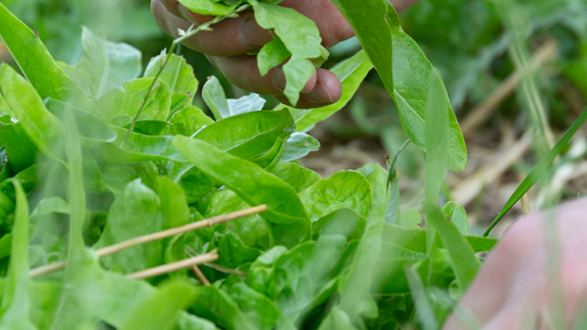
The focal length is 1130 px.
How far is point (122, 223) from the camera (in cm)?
48.5
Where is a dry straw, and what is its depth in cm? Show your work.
Pixel: (157, 238)
Edge pixels: (30, 277), (266, 207)
Apparent size = sqrt((266 - 30)^2 + (277 - 207)^2) = 246 px
Physical size: about 10.4 cm
Distance from the camera = focal length * physical size / apparent size = 1130 * 10.4 / 246 = 47.8 cm
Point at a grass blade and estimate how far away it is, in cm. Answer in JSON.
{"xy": [551, 154], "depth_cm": 49.4}
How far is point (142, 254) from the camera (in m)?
0.482
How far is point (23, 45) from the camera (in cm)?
53.6
